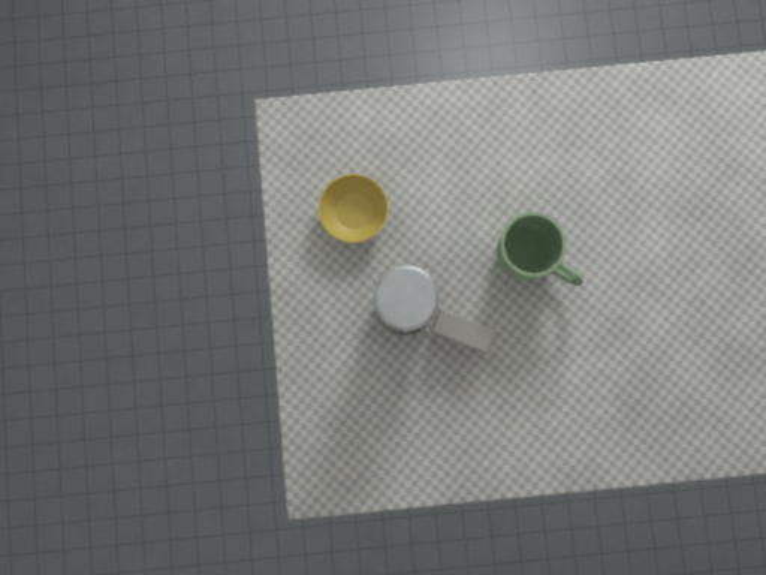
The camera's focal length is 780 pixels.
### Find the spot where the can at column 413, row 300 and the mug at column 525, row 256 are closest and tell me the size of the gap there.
approximately 0.091 m

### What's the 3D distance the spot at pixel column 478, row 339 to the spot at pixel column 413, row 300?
approximately 0.121 m

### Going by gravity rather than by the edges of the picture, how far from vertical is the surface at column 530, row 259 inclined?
approximately 90°

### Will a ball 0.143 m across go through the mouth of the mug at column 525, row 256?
no

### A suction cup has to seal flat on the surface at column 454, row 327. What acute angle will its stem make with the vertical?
approximately 0°

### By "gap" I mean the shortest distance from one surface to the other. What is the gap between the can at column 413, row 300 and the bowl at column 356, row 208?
approximately 0.056 m

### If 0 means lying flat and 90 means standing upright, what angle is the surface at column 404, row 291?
approximately 0°

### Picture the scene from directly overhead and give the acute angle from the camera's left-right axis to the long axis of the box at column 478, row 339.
approximately 21°

